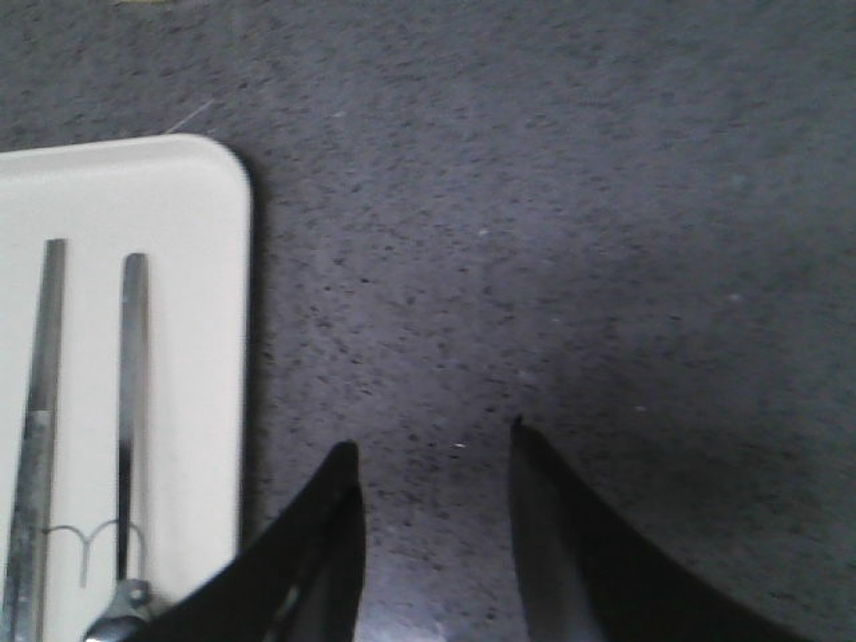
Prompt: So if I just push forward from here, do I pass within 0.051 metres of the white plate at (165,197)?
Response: No

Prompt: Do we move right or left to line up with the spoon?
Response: Left

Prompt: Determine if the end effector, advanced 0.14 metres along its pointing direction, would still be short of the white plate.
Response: Yes

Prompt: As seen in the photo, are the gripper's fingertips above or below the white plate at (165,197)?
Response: Below

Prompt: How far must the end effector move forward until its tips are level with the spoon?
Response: 0.091 metres

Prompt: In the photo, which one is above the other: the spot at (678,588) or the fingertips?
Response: The fingertips

